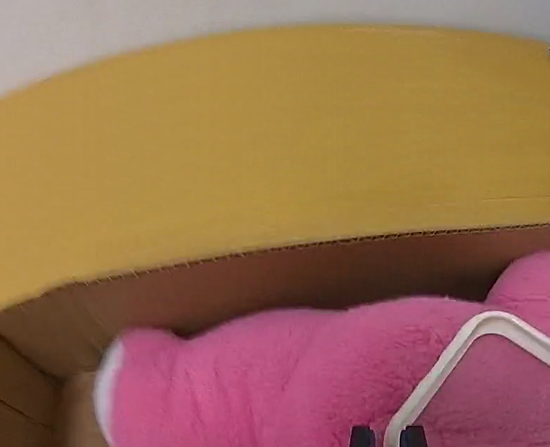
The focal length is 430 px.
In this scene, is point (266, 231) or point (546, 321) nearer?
point (546, 321)

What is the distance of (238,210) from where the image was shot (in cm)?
34.3

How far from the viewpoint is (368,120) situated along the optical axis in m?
0.421

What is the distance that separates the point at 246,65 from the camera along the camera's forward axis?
52.0 centimetres

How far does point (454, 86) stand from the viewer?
0.475 meters

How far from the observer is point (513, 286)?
19.1 centimetres

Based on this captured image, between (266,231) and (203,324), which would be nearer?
(203,324)

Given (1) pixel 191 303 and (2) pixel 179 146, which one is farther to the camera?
(2) pixel 179 146

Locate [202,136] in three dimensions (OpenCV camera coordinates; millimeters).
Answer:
(-72, -86, 418)

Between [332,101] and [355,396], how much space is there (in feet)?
1.206

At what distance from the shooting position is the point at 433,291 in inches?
9.18

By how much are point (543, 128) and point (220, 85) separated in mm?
371

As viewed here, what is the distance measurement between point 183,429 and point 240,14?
556 millimetres

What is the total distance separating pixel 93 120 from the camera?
47.1cm

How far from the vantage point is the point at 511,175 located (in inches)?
14.21

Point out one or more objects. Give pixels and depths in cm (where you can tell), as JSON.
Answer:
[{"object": "yellow table", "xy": [248, 137], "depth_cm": 41.1}, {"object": "clear phone case", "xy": [544, 345]}, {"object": "big pink plush", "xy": [262, 383]}, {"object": "open cardboard box", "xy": [318, 271], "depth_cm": 21.4}]

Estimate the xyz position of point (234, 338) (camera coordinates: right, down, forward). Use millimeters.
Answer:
(-18, 48, 181)

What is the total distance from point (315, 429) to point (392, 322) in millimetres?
48
